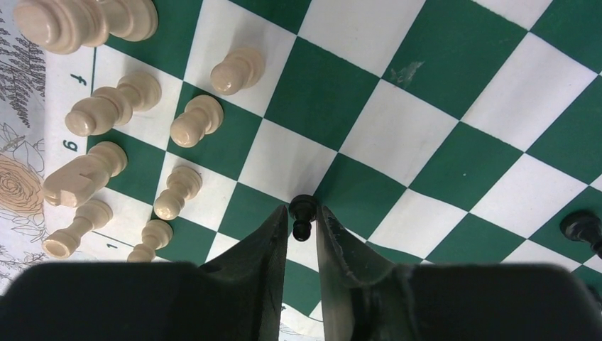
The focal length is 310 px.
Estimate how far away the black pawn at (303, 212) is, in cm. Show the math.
Actual size ≈ 2.3 cm
Edge pixels: (303, 195), (303, 241)
Size in the image = 241 − 195 = 46 px
Depth = focal length × actual size ÷ size in the image = 310 × 2.3 ÷ 46 = 15.5 cm
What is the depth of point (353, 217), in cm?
15.8
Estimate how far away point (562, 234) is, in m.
0.154
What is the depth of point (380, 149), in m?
0.138
